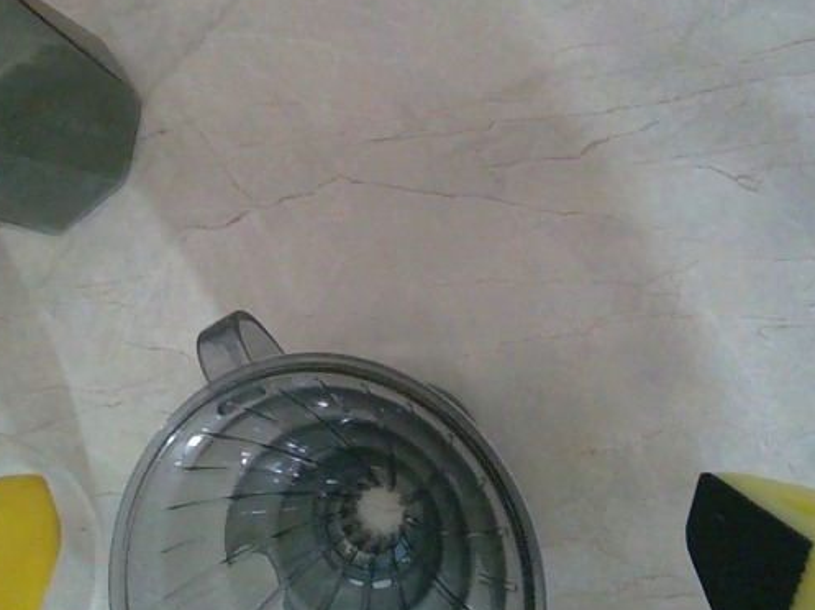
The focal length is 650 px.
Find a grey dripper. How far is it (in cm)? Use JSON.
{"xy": [330, 517], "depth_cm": 22.0}
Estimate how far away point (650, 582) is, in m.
0.205
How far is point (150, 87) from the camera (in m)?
0.280
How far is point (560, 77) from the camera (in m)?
0.239
